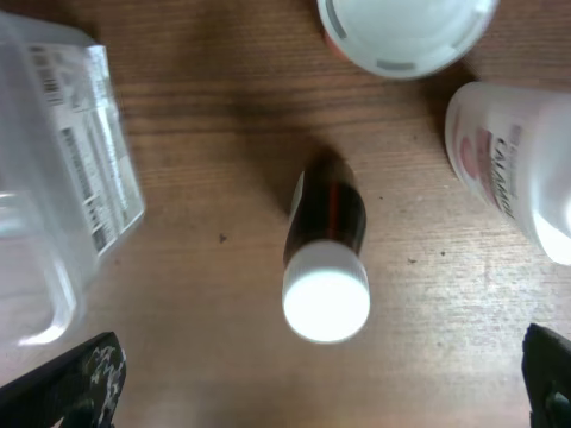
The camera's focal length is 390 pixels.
Q: Quick question: up or down in the image to get the gripper closer to the container seen at 37,202?
A: up
Q: Seen in the photo, is the dark bottle positioned left or right of the container seen at 37,202?
A: right
Q: Does pushing the gripper 2 centimetres ahead make its fingertips overshoot the container seen at 37,202?
A: no
Q: Is the container seen at 37,202 down or up from the dark bottle, going by the image?
A: up
